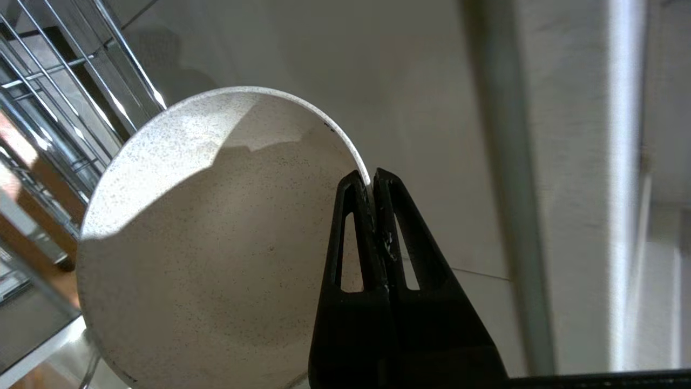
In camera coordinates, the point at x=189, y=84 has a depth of 0.42 meters.
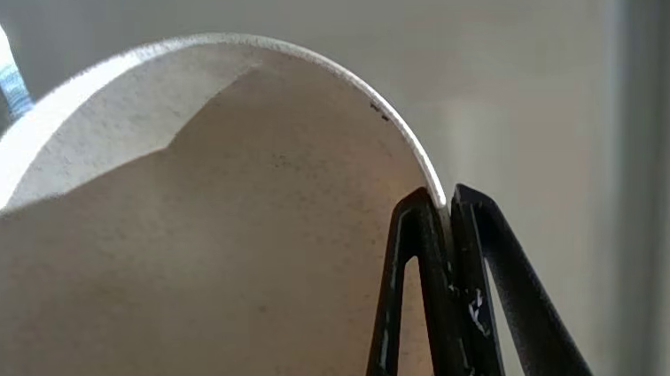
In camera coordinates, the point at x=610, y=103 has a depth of 0.25 meters.
